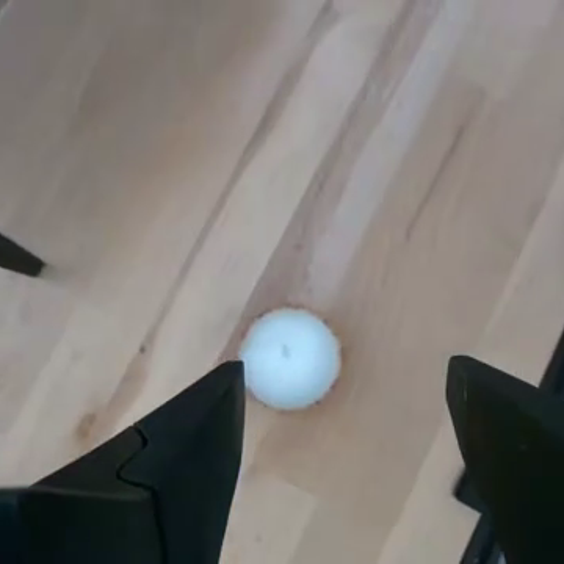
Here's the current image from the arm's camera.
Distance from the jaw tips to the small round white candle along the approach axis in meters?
0.157 m.
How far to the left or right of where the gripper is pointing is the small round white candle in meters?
0.013 m to the left.
